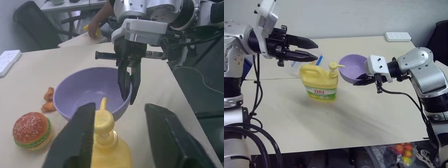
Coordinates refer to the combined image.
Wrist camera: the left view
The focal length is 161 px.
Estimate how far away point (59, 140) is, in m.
0.068
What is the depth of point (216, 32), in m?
0.324
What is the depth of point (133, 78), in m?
0.269
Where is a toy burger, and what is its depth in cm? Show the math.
Pixel: (30, 131)
Opposite edges: (25, 148), (41, 113)
Span in pixels = √((41 - 25)² + (148 - 113)²) = 38 px
Real span ≈ 8.9 cm
Distance from the camera = focal length · real span / span in pixels = 161 · 8.9 / 38 = 37.7 cm
